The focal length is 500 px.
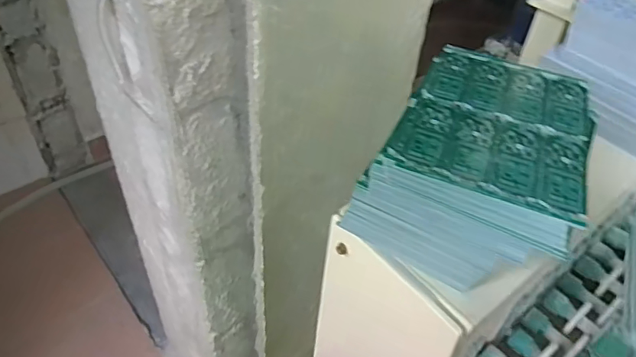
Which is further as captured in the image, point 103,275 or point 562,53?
point 103,275

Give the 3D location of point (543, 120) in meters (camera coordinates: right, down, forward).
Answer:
(0.169, -0.044, 0.382)

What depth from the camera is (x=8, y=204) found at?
2055 mm

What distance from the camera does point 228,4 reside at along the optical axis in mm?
553

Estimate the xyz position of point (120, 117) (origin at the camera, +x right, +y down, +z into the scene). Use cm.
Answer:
(-32.2, -10.0, 79.2)

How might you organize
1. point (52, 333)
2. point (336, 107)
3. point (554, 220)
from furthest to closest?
point (52, 333) → point (336, 107) → point (554, 220)

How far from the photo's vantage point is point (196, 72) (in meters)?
0.576

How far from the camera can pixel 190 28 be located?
532 mm

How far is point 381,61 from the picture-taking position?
818mm

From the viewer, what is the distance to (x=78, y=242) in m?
2.109

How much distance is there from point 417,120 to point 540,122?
0.311 ft

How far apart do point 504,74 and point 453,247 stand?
15.3 cm

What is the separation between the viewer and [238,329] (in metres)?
1.075

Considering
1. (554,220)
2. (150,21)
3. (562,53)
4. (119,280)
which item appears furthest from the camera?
(119,280)

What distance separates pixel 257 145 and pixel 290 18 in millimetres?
199

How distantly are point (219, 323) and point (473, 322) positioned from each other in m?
0.701

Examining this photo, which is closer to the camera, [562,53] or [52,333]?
[562,53]

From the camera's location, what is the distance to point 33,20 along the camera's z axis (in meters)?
1.637

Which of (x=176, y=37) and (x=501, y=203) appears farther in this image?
(x=176, y=37)

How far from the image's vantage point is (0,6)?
5.027 feet

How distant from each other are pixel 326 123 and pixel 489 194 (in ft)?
1.681

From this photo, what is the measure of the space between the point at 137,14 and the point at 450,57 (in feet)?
1.108

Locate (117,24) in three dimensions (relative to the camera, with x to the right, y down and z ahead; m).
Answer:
(-0.247, -0.190, 0.596)
